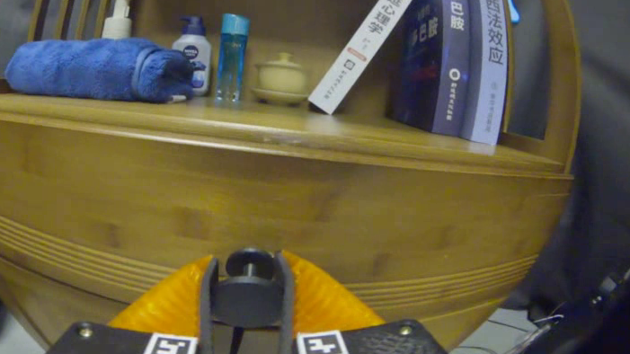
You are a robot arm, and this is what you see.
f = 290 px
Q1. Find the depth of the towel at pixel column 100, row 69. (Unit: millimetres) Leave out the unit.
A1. 160

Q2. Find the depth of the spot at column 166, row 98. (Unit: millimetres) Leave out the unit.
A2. 211

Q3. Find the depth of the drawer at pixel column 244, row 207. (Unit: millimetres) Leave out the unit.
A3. 137

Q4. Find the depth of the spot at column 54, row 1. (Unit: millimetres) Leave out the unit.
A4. 307

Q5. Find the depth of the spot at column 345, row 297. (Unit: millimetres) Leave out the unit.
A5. 106

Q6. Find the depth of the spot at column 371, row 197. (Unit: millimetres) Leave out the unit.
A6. 150

